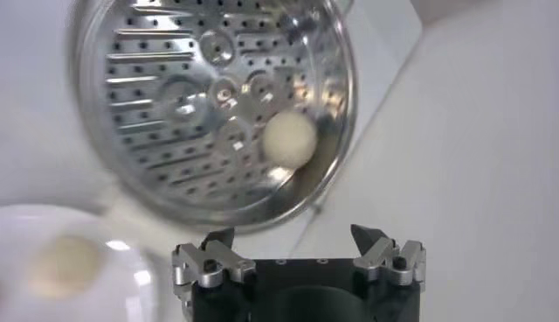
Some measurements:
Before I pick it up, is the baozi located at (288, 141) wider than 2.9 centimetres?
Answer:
yes
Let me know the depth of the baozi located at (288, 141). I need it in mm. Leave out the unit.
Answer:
369
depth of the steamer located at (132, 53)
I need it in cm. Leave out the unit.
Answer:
29.0
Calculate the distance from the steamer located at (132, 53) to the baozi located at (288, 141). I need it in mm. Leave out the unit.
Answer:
197
